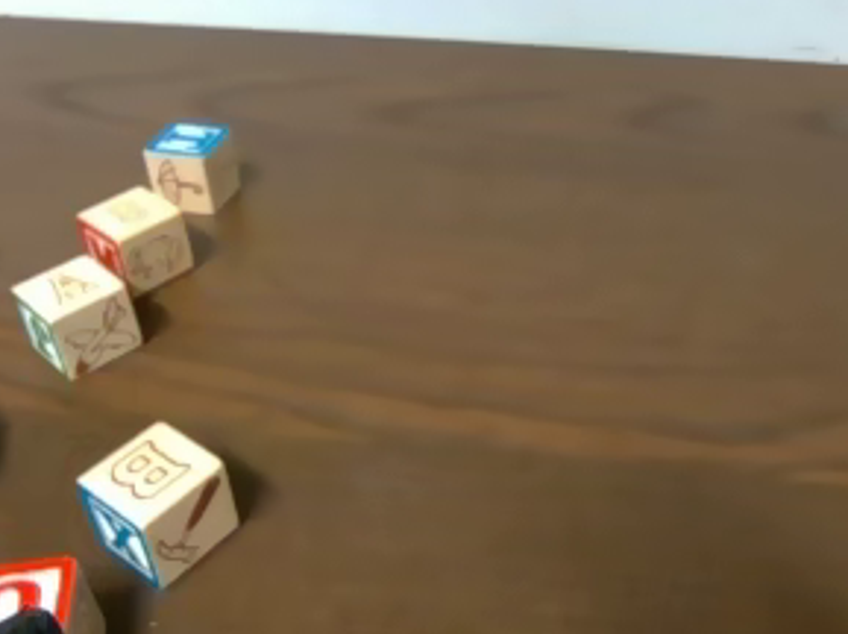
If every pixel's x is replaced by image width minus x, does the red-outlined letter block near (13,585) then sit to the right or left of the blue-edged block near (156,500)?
Right
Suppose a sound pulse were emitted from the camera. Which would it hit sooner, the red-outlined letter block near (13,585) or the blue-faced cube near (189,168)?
The red-outlined letter block
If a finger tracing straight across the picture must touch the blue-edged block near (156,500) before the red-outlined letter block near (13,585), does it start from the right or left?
Right
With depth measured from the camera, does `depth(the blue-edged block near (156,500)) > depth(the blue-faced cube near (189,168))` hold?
No
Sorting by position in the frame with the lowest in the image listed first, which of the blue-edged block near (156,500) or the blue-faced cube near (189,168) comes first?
The blue-edged block
